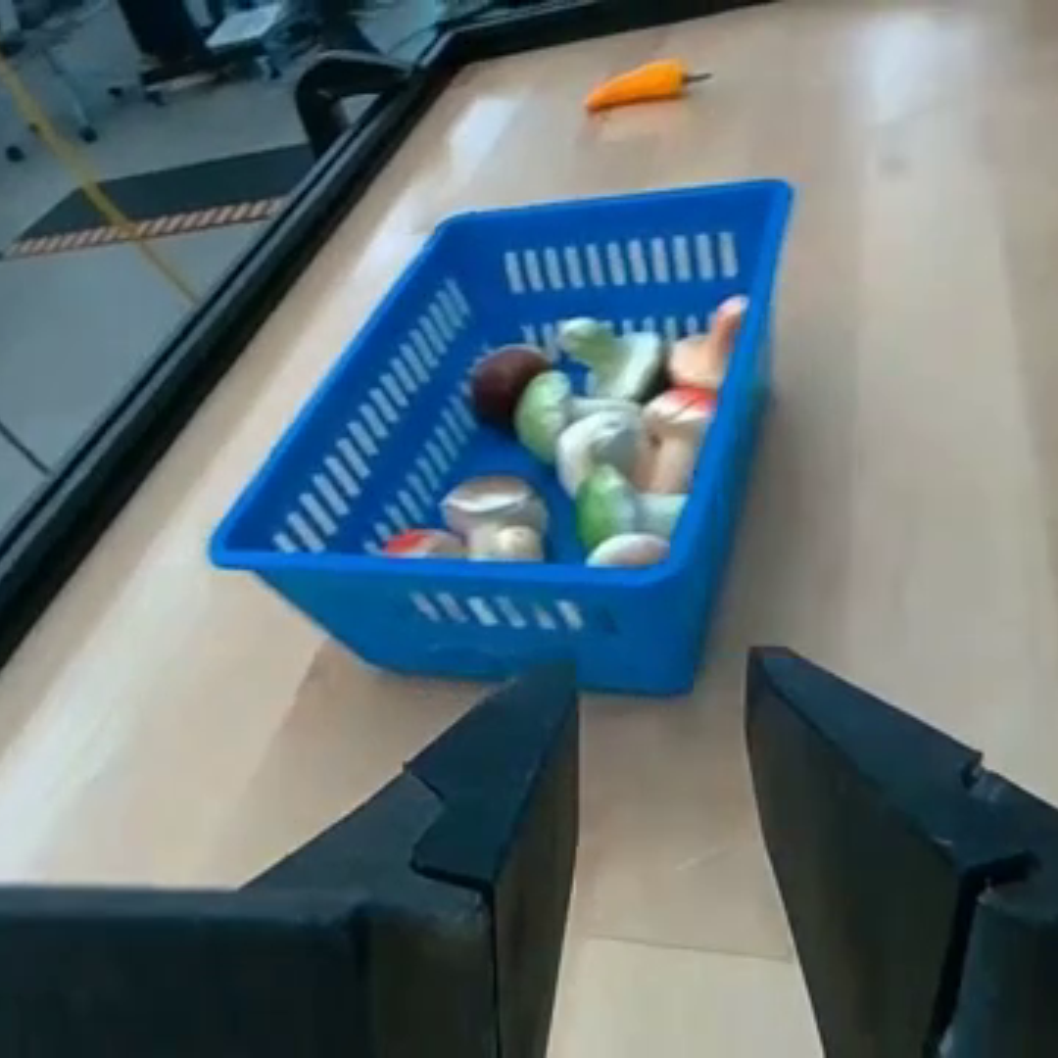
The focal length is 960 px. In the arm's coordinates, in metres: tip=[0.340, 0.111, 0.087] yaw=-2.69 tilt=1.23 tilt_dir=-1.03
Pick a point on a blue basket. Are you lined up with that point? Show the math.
Blue basket: at (639, 260)
Spot straight below the gripper: (780, 1030)
Offset right in the picture ≈ -0.004 m
Offset up in the picture ≈ 0.205 m
Picture right, in the arm's axes = (cos(yaw), sin(yaw)) = (cos(-2.69), sin(-2.69)) = (-0.900, -0.436)
Picture up, in the arm's axes = (-sin(yaw), cos(yaw)) = (0.436, -0.900)
Move = offset right · picture right + offset up · picture up = -0.004 · (-0.900, -0.436) + 0.205 · (0.436, -0.900) = (0.093, -0.183) m
Goal = tip + move = (0.340, 0.111) + (0.093, -0.183) = (0.433, -0.072) m
Length of the move = √(0.093² + (-0.183)²) = 0.205 m
Lined up (within 0.02 m)? 0.205 ≥ 0.02, so no
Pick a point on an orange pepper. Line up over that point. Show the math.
Orange pepper: at (650, 83)
Spot straight below the gripper: (780, 1030)
Offset right in the picture ≈ 0.010 m, after correcting for the viewing angle (in raw pixels, the point is left of the landing spot)
Offset up in the picture ≈ 0.438 m
Picture right, in the arm's axes = (cos(yaw), sin(yaw)) = (cos(-2.69), sin(-2.69)) = (-0.900, -0.436)
Picture up, in the arm's axes = (-sin(yaw), cos(yaw)) = (0.436, -0.900)
Move = offset right · picture right + offset up · picture up = 0.010 · (-0.900, -0.436) + 0.438 · (0.436, -0.900) = (0.182, -0.399) m
Goal = tip + move = (0.340, 0.111) + (0.182, -0.399) = (0.522, -0.288) m
Length of the move = √(0.182² + (-0.399)²) = 0.439 m
Already lined up (within 0.02 m)? 0.439 ≥ 0.02, so no
